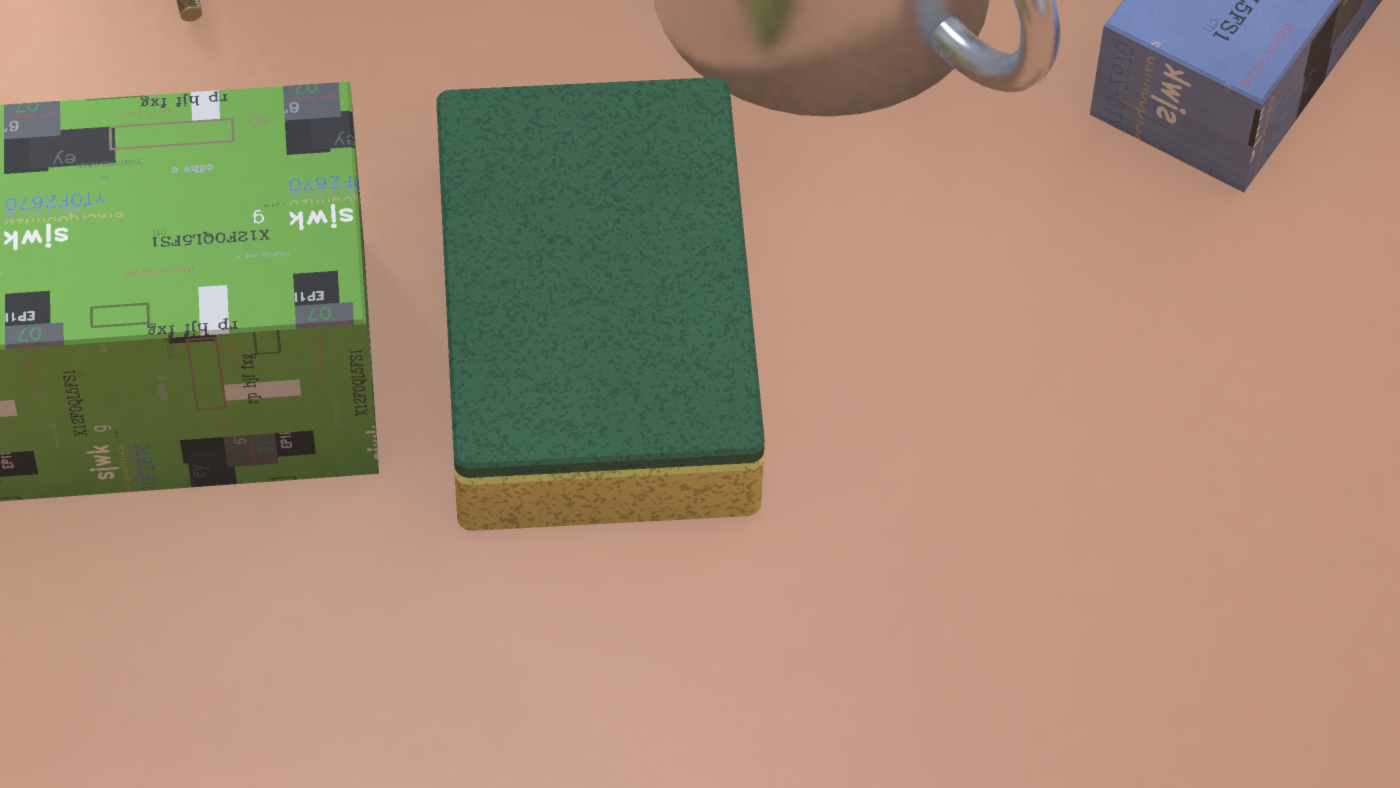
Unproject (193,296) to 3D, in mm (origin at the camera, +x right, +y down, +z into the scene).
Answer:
(-118, -23, 954)

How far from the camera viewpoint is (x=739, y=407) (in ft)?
3.222

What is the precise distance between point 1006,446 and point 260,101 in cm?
20.1

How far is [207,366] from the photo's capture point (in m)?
0.960

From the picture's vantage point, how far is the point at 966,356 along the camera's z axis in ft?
3.375

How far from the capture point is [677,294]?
1000 mm

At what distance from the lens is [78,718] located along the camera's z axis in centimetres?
96.6

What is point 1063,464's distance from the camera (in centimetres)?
101.1

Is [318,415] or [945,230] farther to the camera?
[945,230]

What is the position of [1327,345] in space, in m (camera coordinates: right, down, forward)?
(0.158, -0.012, 1.033)

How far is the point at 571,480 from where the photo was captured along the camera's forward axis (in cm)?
98.0

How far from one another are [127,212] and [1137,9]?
10.35 inches

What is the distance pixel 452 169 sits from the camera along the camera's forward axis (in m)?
1.020

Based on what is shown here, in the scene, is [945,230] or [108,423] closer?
[108,423]

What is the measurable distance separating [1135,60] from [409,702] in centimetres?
25.0

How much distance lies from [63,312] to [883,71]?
23.2cm
